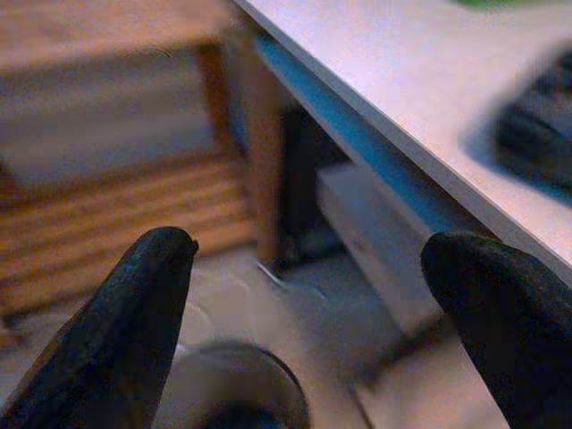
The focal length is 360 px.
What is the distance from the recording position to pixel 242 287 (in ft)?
3.002

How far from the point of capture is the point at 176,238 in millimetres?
90

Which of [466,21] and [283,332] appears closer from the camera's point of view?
[466,21]

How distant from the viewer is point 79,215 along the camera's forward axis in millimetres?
923

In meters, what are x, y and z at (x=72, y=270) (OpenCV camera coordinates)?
(-0.493, 0.136, 0.834)

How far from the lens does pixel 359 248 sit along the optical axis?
2.040 feet

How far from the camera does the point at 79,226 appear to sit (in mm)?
901

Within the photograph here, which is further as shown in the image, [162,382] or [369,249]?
[369,249]

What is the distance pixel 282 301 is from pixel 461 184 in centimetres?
76.1

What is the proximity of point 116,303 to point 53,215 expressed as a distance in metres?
1.034

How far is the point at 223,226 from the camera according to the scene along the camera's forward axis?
89.0 cm

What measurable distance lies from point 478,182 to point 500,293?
10.1cm

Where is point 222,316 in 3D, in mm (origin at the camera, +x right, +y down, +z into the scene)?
(-152, 252, 865)

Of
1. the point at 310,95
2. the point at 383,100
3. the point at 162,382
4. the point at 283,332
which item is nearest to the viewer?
the point at 162,382

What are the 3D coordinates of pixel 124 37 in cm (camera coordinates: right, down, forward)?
(-23.3, -25.3, 52.1)

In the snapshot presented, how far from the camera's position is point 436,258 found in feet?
0.333

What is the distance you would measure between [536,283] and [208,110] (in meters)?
1.050

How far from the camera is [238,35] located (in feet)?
1.738

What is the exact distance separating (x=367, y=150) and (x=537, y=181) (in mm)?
137

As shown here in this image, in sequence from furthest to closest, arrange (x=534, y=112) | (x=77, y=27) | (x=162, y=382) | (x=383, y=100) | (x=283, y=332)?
(x=283, y=332) → (x=77, y=27) → (x=383, y=100) → (x=534, y=112) → (x=162, y=382)

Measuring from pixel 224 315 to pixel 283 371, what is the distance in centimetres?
35.1

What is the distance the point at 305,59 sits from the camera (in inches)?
11.16

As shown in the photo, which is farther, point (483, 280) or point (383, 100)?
point (383, 100)
